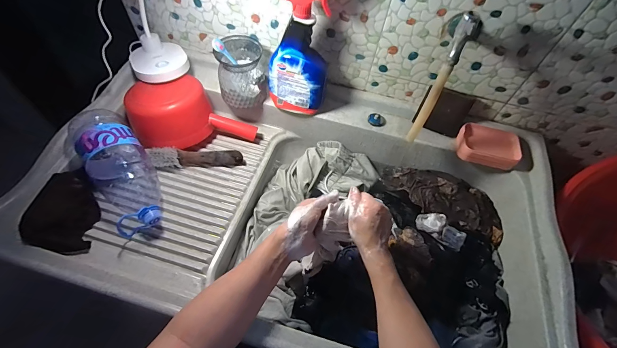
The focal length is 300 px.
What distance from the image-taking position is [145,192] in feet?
1.834

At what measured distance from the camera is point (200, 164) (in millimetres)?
663

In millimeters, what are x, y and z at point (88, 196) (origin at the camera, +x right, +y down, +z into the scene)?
(-423, 43, 576)

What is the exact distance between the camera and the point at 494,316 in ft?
1.846

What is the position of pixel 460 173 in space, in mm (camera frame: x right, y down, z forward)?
(365, 0, 722)

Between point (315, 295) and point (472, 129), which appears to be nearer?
point (315, 295)

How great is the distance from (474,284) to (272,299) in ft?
1.288

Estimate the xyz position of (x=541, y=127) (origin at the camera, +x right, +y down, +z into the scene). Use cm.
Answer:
(52.3, -10.4, 67.3)

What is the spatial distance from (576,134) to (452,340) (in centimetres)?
52.6

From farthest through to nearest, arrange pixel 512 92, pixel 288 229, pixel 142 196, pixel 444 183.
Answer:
pixel 444 183, pixel 512 92, pixel 142 196, pixel 288 229

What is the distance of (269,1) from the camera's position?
1.995 ft

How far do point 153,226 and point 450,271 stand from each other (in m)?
0.578

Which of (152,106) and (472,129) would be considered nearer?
(152,106)

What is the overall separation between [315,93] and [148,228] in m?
0.432

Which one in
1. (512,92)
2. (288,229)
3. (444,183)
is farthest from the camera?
(444,183)

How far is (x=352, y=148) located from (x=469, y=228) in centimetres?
32.2

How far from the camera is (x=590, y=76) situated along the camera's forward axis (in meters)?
0.561

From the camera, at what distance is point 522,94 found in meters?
0.627

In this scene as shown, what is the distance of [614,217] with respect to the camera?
2.149 feet

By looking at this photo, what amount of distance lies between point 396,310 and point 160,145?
55.8 cm

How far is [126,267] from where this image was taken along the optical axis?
509 mm

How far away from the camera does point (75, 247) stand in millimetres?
519

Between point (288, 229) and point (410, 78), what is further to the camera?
point (410, 78)
